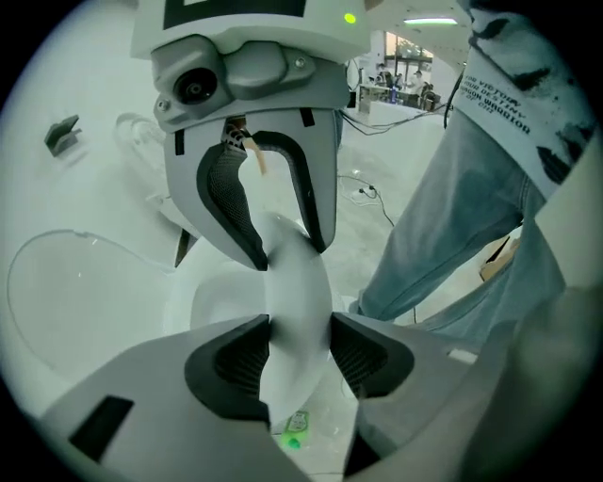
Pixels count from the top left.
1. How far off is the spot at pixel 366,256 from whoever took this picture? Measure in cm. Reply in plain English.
In this image, the depth of the spot at pixel 366,256 is roughly 84.8 cm.
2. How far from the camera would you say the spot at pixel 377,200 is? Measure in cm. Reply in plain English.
In this image, the depth of the spot at pixel 377,200 is roughly 104.9 cm.
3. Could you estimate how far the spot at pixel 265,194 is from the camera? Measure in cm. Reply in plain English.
Measured from the camera, the spot at pixel 265,194 is 117.8 cm away.
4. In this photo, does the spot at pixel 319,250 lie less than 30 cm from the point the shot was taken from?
yep
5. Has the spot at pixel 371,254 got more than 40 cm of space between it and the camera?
yep
